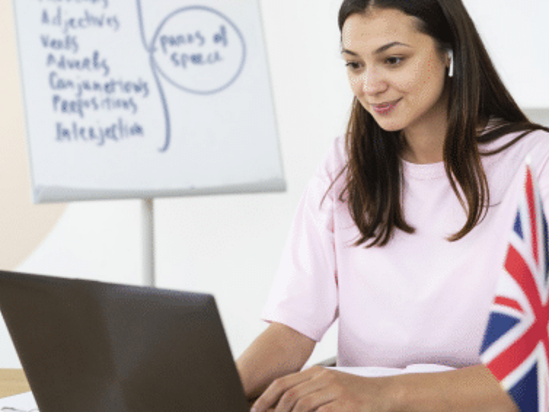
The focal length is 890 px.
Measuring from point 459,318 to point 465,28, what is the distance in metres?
0.45

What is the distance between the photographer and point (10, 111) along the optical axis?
3.34 metres

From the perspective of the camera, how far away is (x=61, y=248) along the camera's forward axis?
11.1 ft

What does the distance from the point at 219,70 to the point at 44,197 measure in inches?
23.2

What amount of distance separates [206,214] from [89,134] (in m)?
0.89

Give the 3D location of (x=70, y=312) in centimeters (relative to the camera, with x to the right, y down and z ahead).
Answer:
(-19, 10, 86)

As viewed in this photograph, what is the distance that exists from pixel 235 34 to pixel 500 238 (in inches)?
53.6

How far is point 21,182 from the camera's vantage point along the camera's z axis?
11.0ft

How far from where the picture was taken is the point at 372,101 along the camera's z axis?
136 cm

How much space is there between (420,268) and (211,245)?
1.97 m

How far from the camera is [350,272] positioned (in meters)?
1.43

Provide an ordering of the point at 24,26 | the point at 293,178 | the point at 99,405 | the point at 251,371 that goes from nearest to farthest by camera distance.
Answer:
the point at 99,405
the point at 251,371
the point at 24,26
the point at 293,178

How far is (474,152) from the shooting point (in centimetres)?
138

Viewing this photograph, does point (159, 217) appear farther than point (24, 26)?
Yes

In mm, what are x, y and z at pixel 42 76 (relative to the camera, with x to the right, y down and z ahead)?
(-631, -355, 2472)

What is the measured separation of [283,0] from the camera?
10.5 feet

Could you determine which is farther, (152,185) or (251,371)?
(152,185)

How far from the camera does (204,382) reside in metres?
0.77

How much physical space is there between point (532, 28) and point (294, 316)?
203 cm

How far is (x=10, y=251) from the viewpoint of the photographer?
133 inches

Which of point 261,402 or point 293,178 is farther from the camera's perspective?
point 293,178

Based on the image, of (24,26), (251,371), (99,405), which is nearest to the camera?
(99,405)

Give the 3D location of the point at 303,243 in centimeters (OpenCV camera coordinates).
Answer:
(5, 6, 146)
